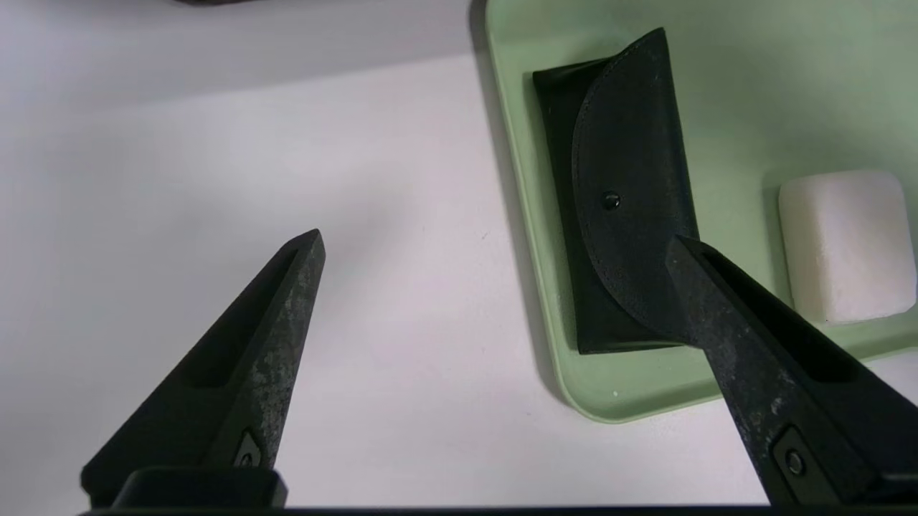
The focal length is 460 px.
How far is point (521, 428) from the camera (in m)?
0.262
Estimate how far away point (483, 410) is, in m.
0.261
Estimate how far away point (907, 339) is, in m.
0.290
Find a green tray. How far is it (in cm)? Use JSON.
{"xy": [795, 70], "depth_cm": 29.2}
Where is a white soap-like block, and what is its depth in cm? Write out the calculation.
Location: (849, 253)
Endpoints: (836, 173), (860, 320)
Size in pixels = sqrt((860 - 836)**2 + (320 - 173)**2) = 149 px
Physical size ~ 8.4 cm
Depth = focal length * physical size / size in pixels = 460 * 8.4 / 149 = 25.9 cm
